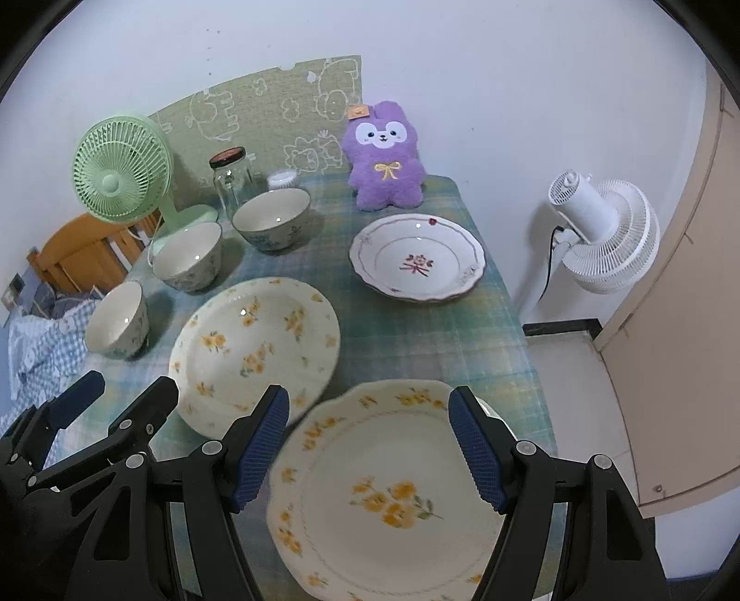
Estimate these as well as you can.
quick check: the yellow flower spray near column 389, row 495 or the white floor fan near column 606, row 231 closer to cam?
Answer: yellow flower spray
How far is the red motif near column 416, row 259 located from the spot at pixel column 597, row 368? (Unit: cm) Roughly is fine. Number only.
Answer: 119
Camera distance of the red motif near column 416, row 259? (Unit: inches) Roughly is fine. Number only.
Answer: 15
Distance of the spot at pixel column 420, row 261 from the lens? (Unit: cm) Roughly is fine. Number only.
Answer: 38
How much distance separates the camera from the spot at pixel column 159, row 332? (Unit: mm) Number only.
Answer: 346
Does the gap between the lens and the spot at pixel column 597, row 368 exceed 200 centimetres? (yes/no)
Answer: No.
